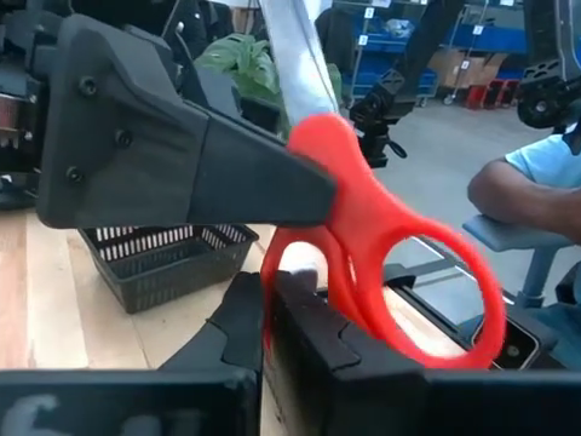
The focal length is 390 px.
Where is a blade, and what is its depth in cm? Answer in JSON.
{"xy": [299, 59], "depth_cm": 12.4}
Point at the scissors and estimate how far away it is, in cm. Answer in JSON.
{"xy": [372, 222], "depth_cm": 10.3}
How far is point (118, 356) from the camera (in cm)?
32.5
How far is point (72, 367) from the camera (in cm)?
31.2
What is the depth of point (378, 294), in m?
0.10
